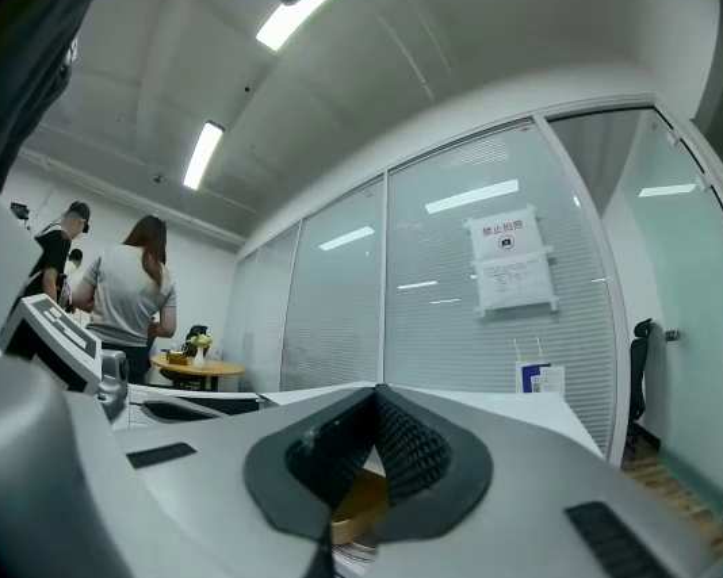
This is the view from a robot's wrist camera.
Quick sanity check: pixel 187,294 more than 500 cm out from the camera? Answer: no
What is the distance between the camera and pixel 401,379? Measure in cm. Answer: approx. 99.2 cm
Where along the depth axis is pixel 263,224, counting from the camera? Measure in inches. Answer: approx. 114.5 in
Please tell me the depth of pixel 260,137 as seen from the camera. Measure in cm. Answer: approx. 223.6 cm
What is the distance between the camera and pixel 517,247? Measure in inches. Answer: approx. 29.6 in
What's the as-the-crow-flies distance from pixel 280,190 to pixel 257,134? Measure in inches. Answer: approx. 33.4 in
